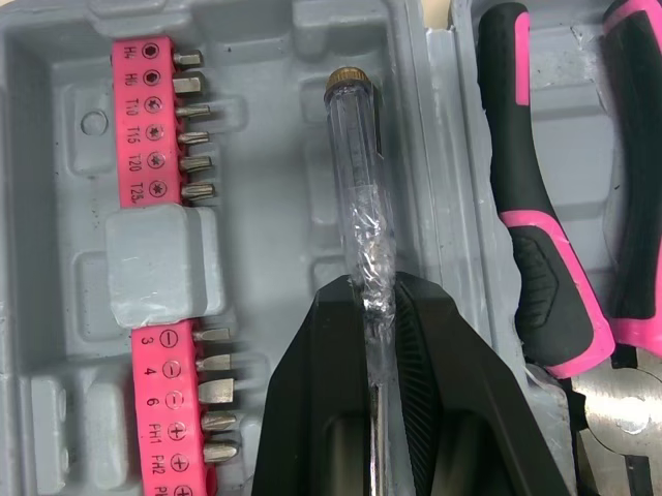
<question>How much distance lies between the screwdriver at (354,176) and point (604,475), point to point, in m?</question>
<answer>0.100 m</answer>
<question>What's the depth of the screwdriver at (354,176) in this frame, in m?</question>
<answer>0.098 m</answer>
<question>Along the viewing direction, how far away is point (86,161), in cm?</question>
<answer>12.2 cm</answer>
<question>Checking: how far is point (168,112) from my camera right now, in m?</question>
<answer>0.109 m</answer>
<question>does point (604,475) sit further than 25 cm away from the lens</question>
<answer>No</answer>
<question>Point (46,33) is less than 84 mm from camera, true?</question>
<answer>No</answer>
